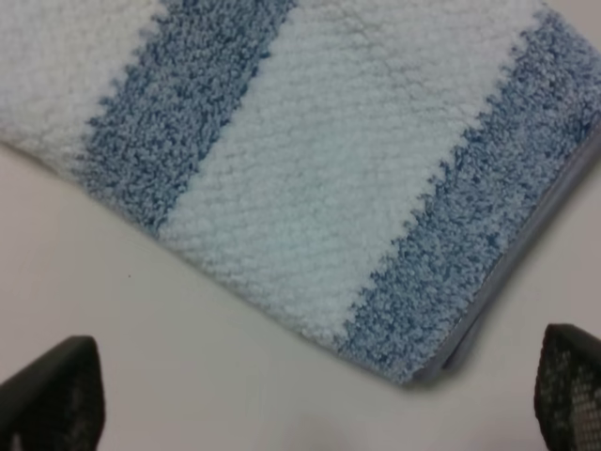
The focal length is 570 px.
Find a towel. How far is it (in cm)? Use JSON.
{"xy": [310, 159], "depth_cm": 24.6}
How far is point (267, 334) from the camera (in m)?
0.276
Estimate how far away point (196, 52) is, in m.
0.240
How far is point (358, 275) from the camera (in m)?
0.245
